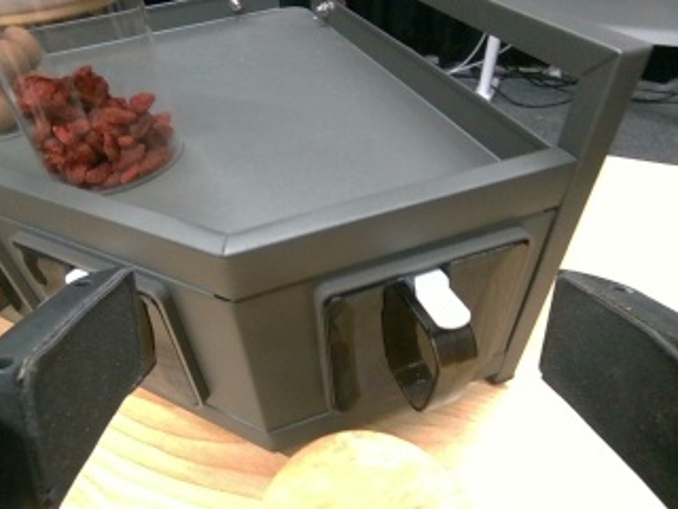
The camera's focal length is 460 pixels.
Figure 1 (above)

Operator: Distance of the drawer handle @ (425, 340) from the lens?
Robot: 177 mm.
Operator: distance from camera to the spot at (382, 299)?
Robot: 167 mm.
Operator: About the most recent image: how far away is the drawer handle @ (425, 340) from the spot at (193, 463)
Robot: 147 mm.
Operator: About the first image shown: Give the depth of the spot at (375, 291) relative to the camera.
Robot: 162 mm.
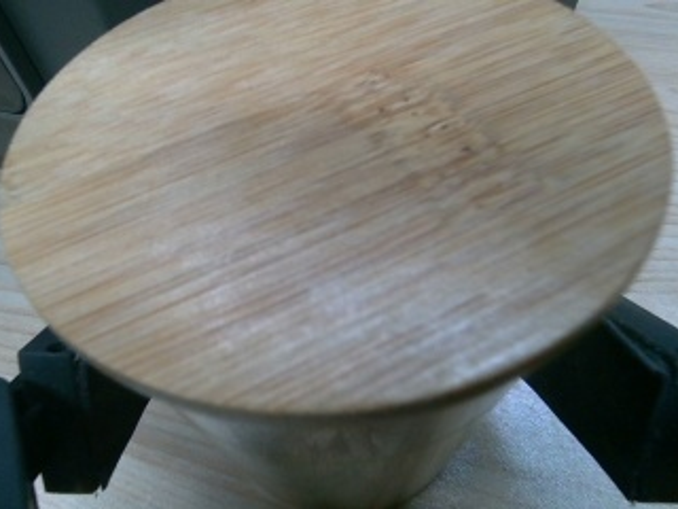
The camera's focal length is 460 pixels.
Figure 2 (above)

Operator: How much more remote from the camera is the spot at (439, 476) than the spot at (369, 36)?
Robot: 52 mm.
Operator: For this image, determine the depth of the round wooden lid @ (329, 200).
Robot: 41 mm.
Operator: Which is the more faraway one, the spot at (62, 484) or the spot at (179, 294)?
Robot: The spot at (62, 484).
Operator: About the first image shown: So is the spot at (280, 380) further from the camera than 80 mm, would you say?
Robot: Yes.
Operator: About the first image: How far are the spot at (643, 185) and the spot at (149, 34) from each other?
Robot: 384 mm.
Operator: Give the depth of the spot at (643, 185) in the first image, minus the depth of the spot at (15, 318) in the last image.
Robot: 255 mm.
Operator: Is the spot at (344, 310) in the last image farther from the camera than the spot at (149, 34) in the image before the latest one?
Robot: No.
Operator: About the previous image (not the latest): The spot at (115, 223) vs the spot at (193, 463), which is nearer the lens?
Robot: The spot at (115, 223).
